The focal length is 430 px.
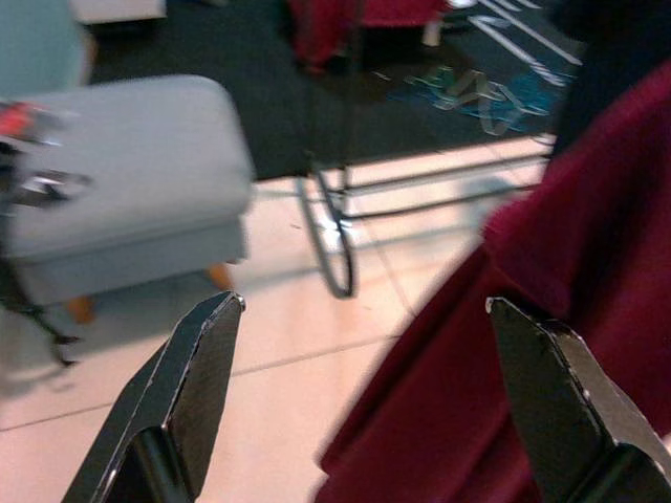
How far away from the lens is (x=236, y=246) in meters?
0.894

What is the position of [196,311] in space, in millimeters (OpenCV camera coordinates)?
(-31, 13, 94)

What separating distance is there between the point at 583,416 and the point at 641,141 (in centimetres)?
5.4

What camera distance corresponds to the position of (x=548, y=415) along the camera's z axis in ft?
0.257

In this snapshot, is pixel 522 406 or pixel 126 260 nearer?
pixel 522 406

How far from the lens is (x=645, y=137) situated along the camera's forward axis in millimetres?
84

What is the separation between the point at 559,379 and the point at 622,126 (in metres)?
0.051

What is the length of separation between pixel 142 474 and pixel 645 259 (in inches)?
3.99

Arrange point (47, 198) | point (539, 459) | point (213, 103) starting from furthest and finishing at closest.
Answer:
point (213, 103), point (47, 198), point (539, 459)

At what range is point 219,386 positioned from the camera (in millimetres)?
91

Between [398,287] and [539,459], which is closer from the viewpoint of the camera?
[539,459]

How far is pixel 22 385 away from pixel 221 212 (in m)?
0.570

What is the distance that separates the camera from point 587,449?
0.068 meters

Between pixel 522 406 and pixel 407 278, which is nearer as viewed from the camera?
pixel 522 406

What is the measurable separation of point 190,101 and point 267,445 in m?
0.757

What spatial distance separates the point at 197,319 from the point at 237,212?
0.759 metres

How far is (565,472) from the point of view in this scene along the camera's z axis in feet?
0.239

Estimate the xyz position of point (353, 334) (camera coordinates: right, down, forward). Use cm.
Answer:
(3.6, 19.2, 97.0)

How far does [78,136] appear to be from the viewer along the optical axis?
87.9cm

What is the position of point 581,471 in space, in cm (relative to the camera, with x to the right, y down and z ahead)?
(3.9, 3.6, 6.9)

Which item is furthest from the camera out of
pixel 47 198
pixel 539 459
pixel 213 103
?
pixel 213 103

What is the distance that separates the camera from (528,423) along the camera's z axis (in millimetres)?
84

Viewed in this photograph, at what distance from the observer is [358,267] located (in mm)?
1095
